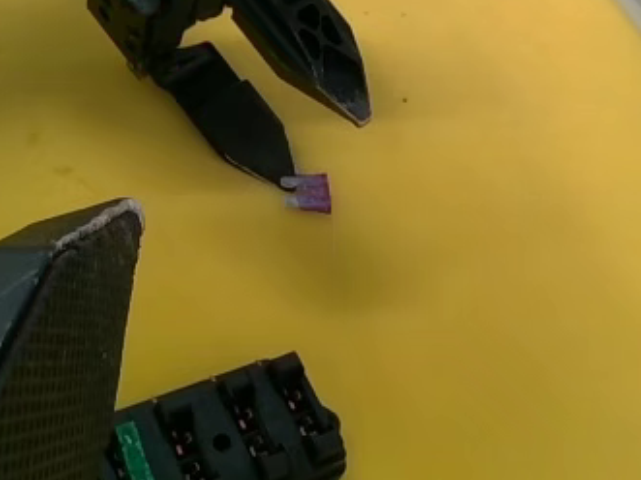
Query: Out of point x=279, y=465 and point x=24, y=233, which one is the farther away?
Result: point x=279, y=465
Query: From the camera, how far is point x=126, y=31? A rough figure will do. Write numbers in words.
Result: ten inches
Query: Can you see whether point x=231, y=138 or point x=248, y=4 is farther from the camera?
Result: point x=231, y=138
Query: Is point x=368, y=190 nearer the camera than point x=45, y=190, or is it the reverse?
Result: point x=45, y=190
